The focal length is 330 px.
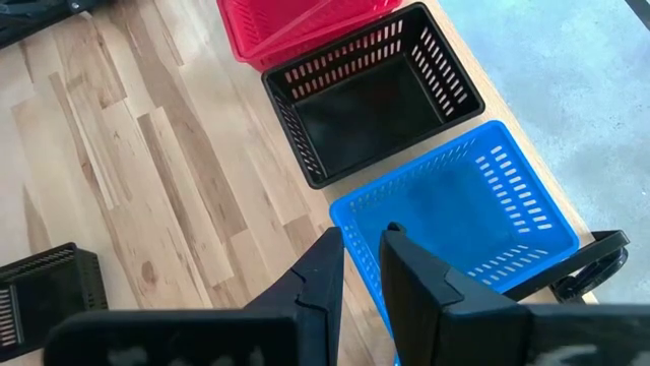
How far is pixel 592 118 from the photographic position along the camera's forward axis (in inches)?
51.67

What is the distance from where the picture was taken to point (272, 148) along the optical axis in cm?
47.8

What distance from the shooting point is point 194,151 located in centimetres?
48.4

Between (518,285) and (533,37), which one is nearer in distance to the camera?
(518,285)

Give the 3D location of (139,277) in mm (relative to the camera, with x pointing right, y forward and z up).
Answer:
(-265, 455, -129)

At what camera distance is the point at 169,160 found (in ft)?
1.586

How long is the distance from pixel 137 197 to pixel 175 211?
0.203 feet

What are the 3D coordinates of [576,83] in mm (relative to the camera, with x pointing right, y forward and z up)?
(1012, 1341, 412)

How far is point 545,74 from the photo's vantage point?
1354 millimetres

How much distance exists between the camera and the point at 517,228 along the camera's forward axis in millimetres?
288

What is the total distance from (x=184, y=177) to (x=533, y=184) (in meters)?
0.432

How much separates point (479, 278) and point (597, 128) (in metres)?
1.436

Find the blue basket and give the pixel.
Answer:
(458, 224)

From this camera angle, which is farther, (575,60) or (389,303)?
(575,60)

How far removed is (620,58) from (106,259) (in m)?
1.866

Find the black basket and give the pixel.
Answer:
[376,92]

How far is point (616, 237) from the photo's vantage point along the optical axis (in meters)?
0.262

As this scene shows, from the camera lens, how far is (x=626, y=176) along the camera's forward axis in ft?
4.160

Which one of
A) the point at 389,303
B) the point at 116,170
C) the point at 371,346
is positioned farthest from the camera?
the point at 116,170
